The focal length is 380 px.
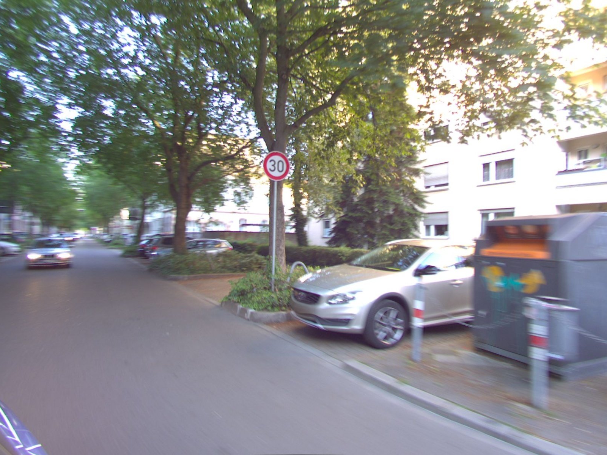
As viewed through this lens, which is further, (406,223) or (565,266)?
(406,223)

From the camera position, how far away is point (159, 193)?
22945 millimetres

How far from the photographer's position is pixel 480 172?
19834mm

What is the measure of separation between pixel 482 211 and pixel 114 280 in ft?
57.2

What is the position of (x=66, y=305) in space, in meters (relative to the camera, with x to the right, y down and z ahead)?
(-5.20, 1.67, 8.29)

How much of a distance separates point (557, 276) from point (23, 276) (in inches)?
690

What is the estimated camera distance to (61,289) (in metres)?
10.9

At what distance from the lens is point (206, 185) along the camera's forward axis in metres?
18.9

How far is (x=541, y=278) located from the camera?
417 cm

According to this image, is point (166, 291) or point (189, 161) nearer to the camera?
point (166, 291)

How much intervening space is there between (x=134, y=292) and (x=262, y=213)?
40671 mm

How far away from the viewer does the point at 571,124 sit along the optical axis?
6878mm

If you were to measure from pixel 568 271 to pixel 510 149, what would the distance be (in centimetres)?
1674

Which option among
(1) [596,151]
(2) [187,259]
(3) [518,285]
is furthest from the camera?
(1) [596,151]

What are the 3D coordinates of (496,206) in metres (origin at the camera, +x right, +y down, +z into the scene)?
(9.63, -1.00, 18.89)

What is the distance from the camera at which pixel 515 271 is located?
14.7ft

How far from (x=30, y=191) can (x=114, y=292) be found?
2818cm

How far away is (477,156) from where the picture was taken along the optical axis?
19.9 metres

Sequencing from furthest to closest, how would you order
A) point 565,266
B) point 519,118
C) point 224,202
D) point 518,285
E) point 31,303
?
point 224,202, point 31,303, point 519,118, point 518,285, point 565,266

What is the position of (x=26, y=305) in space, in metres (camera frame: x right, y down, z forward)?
(-6.07, 1.65, 8.29)

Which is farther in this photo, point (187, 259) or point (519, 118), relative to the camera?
point (187, 259)

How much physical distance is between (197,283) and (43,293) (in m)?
4.55

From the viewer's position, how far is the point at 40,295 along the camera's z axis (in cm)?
988
